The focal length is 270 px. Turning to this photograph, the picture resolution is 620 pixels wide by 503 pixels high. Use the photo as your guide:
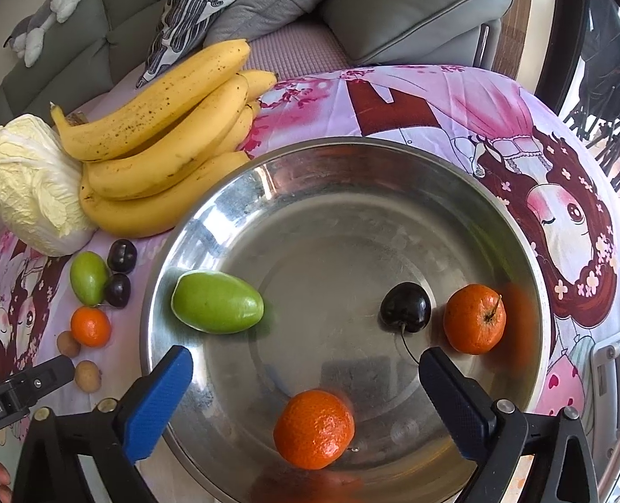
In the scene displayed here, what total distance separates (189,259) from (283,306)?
6.9cm

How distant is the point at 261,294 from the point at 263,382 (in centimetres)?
5.6

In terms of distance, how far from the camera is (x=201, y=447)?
112mm

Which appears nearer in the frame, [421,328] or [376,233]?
[421,328]

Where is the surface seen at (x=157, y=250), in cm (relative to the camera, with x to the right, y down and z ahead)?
(-12.8, -0.2, 20.5)

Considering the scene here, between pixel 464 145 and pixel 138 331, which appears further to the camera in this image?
pixel 464 145

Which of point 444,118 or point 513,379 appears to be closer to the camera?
point 513,379

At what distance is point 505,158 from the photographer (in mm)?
188

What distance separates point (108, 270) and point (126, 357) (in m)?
0.087

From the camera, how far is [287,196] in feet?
0.631

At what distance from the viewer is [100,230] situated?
0.231 m

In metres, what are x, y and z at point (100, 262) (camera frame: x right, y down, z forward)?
(-0.187, 0.006, 0.191)

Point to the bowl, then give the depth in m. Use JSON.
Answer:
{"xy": [218, 221], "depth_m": 0.179}

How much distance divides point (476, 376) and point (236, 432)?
0.144m

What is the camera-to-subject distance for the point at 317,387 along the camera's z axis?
14.0cm

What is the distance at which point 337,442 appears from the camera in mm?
98

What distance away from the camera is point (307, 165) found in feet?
0.603

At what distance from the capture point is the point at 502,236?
135 mm
